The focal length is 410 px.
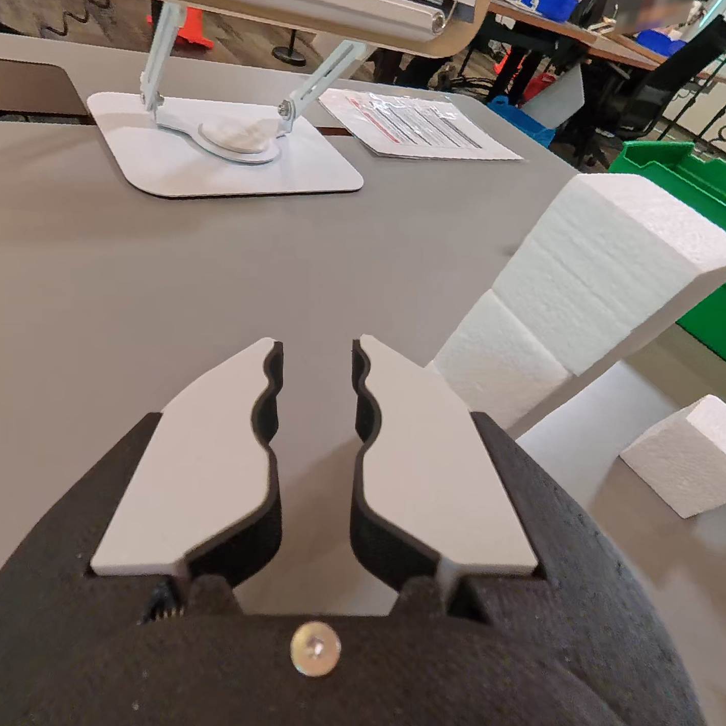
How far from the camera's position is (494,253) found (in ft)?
1.39

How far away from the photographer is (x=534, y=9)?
2316mm

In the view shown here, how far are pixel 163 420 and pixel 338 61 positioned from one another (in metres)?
0.38

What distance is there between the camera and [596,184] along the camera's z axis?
0.468 ft

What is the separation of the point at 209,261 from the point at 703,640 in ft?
1.15

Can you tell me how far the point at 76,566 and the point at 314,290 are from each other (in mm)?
249

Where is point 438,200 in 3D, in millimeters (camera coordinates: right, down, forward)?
(79, -177, 460)

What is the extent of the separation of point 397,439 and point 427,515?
0.02 m

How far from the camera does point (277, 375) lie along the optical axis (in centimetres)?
12.2

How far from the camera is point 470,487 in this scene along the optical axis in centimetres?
7.8

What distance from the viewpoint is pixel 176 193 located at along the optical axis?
0.993 feet

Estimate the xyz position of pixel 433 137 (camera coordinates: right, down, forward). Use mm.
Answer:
(93, -310, 584)

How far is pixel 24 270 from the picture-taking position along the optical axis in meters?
0.21

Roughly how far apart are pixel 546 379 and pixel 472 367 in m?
0.03

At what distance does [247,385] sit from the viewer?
0.10 meters

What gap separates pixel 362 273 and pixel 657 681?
0.974ft

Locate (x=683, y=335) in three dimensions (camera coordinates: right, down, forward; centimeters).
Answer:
(31.6, -2.7, 44.5)

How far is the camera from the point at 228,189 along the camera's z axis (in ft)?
1.08
